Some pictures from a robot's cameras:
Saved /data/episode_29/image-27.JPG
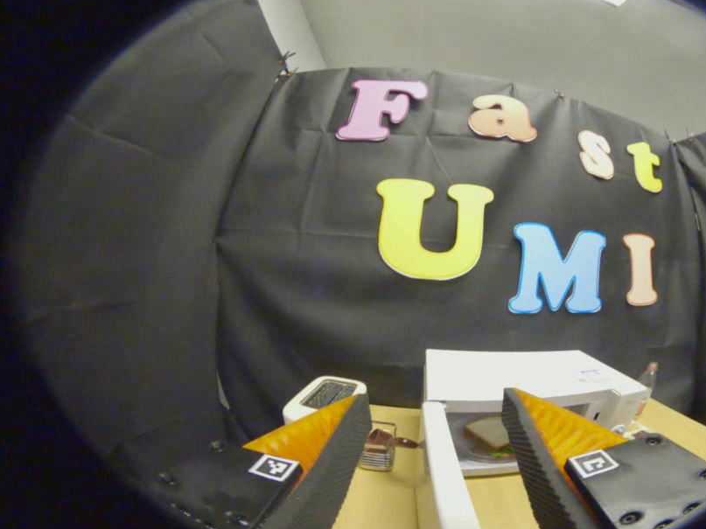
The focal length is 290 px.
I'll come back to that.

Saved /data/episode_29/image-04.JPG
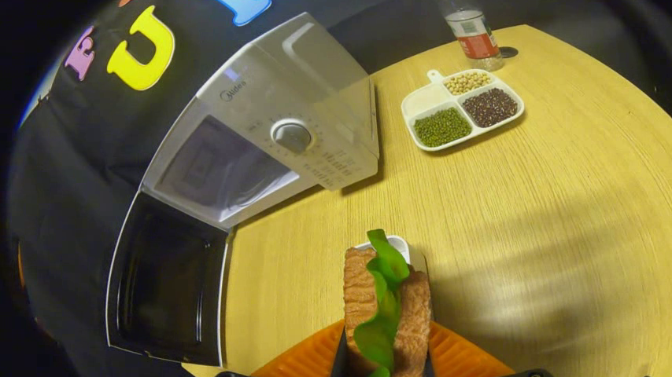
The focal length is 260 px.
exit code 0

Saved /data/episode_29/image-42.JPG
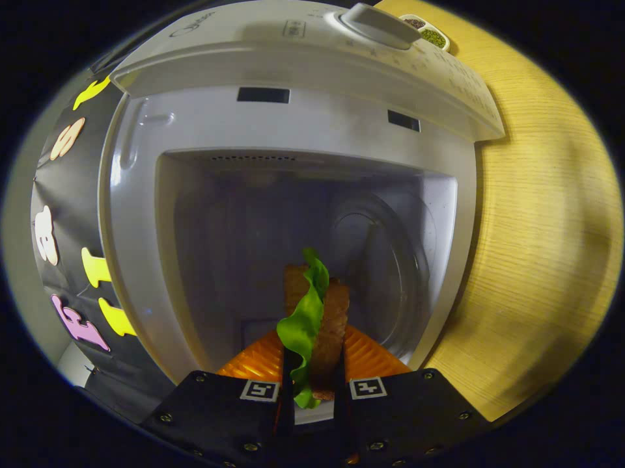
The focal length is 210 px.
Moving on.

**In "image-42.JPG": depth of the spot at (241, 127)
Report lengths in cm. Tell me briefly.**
Around 7.2 centimeters.

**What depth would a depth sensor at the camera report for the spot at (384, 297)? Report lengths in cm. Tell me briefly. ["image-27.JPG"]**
About 77.4 centimeters from the camera.

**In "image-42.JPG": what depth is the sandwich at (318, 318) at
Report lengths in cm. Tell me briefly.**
The camera is 10.5 centimeters from the sandwich at (318, 318).

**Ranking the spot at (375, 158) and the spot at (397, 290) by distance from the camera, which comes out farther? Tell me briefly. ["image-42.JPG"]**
The spot at (397, 290) is further away.

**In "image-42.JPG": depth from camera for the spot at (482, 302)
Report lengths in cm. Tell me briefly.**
The camera is 13.4 centimeters from the spot at (482, 302).

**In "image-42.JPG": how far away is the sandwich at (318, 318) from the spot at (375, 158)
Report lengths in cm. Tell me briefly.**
About 10.0 centimeters.

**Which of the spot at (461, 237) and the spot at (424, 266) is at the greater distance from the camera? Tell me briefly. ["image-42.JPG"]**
The spot at (424, 266) is more distant.

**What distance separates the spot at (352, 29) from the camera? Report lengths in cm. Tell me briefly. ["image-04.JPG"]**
Its depth is about 45.4 centimeters.

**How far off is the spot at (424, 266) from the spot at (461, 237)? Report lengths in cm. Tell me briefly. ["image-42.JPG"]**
That's roughly 4.2 centimeters.

